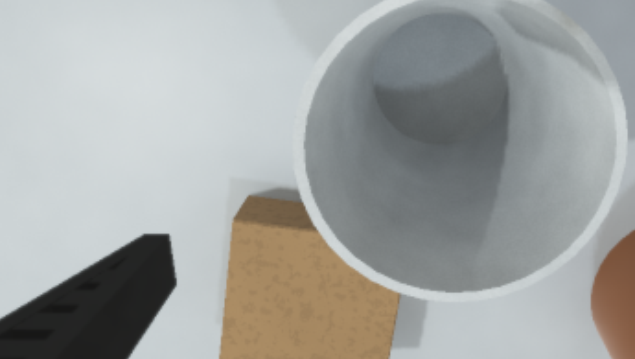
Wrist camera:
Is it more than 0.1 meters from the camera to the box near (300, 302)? Yes
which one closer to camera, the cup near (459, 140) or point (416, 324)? The cup near (459, 140)
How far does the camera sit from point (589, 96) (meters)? 0.16 meters
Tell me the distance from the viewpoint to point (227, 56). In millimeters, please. 256 millimeters
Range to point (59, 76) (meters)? 0.27 meters
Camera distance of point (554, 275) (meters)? 0.27 meters
